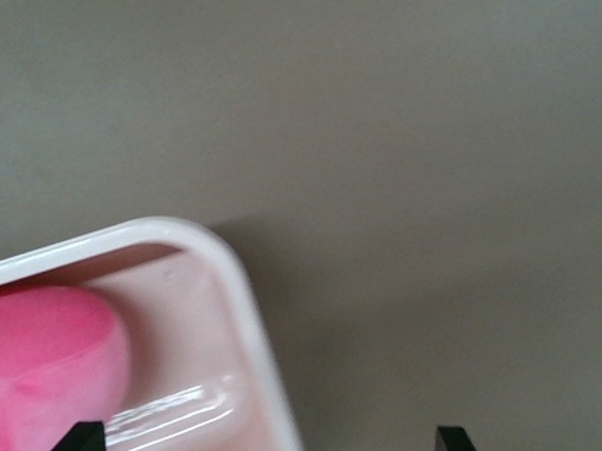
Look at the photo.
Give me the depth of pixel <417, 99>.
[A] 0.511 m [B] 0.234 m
A
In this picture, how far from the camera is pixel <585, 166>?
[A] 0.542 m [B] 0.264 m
A
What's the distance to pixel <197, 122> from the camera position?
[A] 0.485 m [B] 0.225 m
A
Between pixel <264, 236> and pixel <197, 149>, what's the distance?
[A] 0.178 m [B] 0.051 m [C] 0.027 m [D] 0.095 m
D
